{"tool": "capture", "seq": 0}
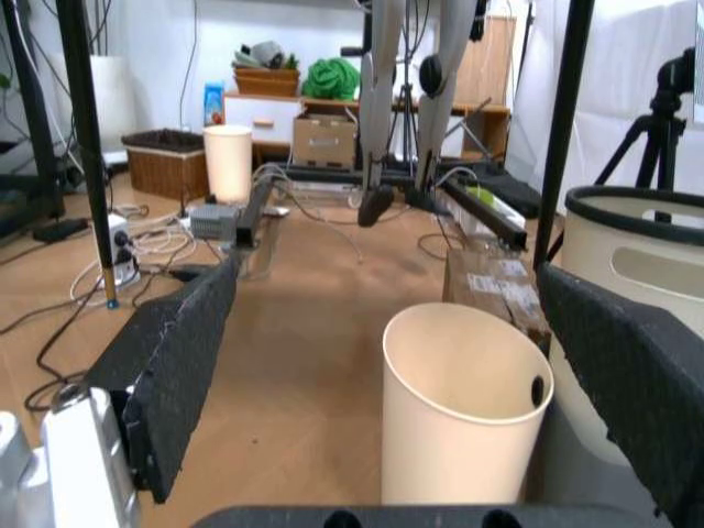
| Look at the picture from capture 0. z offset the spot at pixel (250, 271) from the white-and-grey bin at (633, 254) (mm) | 928 |
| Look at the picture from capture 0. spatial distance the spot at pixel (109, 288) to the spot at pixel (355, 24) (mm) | 1979 |
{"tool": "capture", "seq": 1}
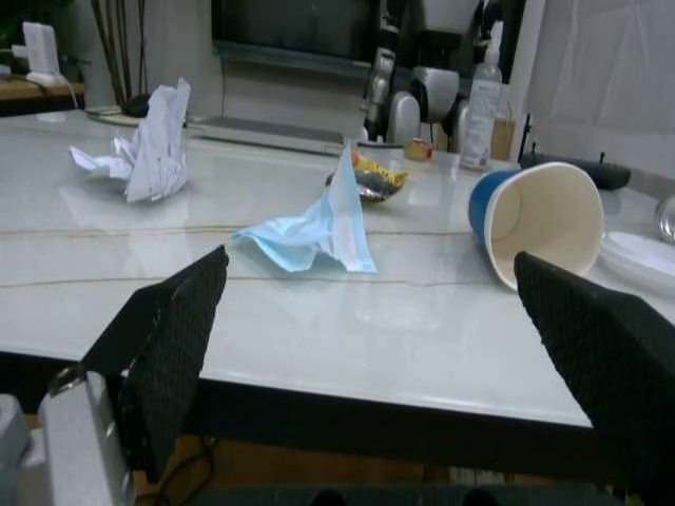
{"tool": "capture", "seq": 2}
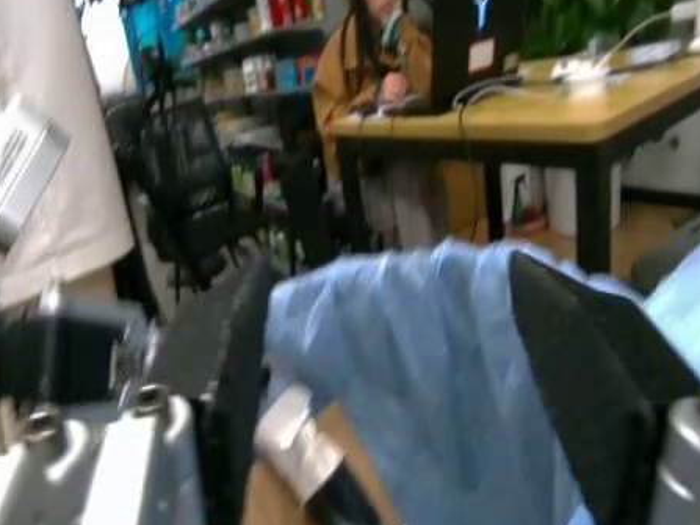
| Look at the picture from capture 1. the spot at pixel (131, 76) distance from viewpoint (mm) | 2420 |
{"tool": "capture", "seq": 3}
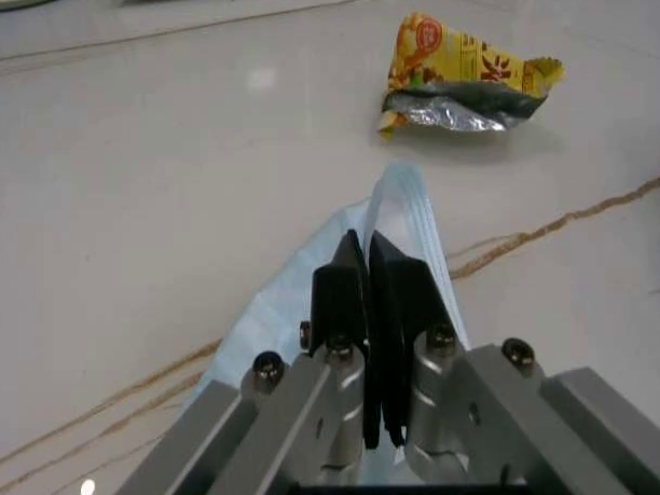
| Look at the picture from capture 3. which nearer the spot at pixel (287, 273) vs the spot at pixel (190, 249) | spot at pixel (287, 273) |
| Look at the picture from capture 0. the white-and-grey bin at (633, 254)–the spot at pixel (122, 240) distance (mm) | 1229 |
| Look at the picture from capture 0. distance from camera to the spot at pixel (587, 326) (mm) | 95 |
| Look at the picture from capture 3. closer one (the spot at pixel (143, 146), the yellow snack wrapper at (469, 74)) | yellow snack wrapper at (469, 74) |
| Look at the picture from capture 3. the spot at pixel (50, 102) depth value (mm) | 289 |
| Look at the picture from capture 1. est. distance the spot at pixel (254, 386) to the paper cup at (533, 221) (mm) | 251 |
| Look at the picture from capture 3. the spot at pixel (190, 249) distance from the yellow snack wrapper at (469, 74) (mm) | 182 |
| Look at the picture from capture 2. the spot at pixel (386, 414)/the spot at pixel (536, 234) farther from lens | spot at pixel (536, 234) |
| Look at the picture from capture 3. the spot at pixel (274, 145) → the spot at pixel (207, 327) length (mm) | 111 |
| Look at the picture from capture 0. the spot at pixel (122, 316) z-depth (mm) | 1006 |
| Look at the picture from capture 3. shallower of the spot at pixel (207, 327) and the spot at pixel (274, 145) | spot at pixel (207, 327) |
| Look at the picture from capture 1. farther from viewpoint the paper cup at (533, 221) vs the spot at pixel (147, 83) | spot at pixel (147, 83) |
